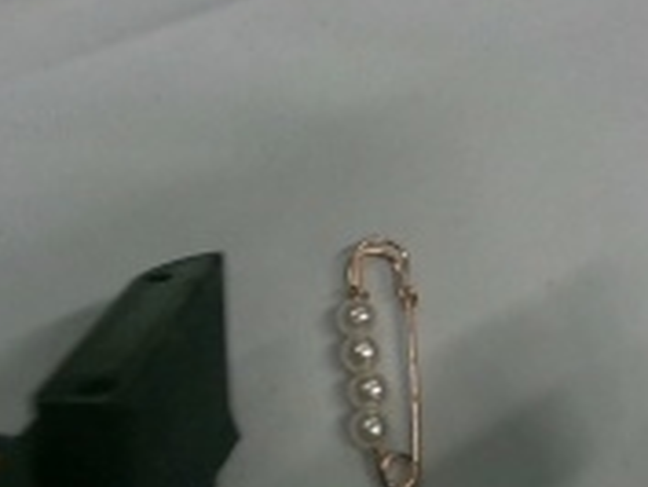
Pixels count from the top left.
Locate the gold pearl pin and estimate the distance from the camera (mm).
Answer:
(382, 364), 116 millimetres
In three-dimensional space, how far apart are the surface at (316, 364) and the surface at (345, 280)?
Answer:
Approx. 14 millimetres.
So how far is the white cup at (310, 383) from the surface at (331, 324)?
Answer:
Not in view.
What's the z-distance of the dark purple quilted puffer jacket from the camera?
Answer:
Dark purple quilted puffer jacket not found.
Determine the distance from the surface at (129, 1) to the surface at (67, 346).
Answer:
Approx. 60 millimetres.
